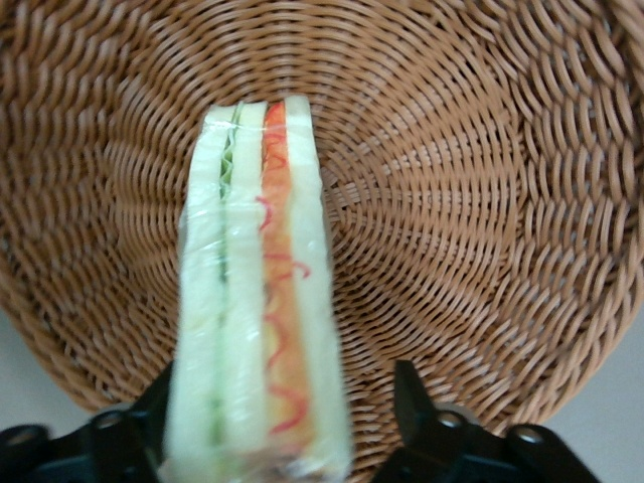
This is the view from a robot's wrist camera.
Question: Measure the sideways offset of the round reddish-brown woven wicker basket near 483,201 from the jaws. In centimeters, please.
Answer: 9.0 cm to the right

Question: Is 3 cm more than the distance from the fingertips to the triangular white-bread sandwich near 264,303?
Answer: no

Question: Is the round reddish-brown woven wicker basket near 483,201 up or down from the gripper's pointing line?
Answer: up

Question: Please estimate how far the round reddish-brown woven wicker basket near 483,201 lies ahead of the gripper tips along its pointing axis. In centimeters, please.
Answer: about 4.0 cm

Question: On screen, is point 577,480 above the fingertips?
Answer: no

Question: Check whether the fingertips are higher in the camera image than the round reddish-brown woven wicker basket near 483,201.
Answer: no

